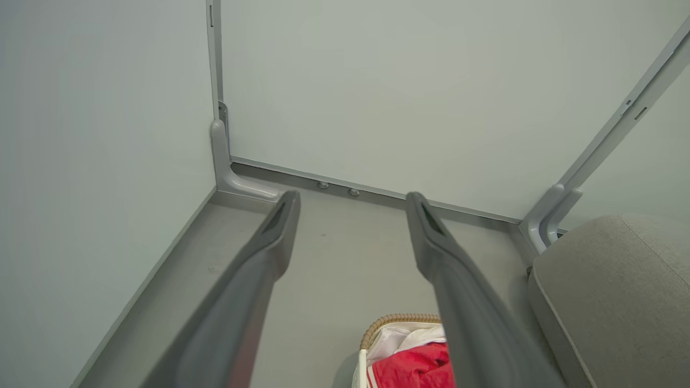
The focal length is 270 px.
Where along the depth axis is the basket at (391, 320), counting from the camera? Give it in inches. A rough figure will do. The camera is 15 in from the basket at (391, 320).
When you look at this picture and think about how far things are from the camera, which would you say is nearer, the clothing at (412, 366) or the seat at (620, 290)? the clothing
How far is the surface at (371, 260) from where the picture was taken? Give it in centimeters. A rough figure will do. I'd estimate 62 cm.
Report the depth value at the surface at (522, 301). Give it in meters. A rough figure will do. Estimated at 0.63 m.
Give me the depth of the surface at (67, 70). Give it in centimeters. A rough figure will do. Maybe 21 cm.
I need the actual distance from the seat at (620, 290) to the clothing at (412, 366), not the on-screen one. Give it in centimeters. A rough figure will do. Estimated: 38 cm.
